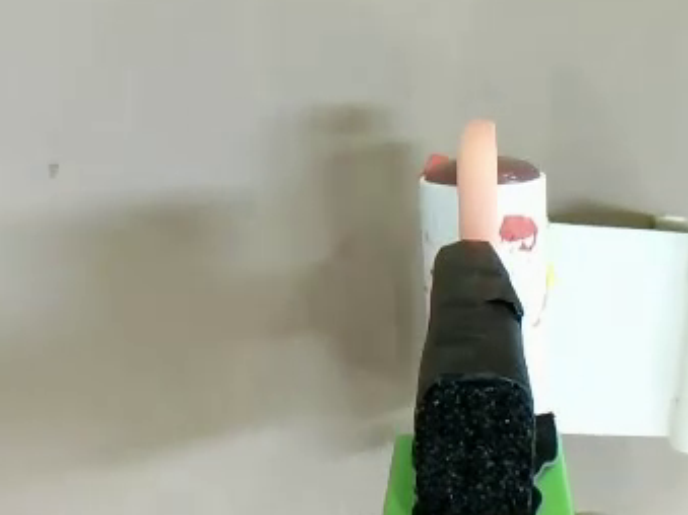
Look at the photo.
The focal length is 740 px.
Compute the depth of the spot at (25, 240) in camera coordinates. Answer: 0.211 m
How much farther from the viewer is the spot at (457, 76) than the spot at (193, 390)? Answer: 0.050 m
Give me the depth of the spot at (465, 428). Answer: 0.116 m
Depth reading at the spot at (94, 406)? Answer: 0.231 m
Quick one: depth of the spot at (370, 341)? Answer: 0.294 m
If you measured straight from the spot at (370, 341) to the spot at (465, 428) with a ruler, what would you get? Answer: 0.179 m
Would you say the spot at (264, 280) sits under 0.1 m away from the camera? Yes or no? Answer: no
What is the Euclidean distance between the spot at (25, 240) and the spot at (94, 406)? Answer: 0.059 m
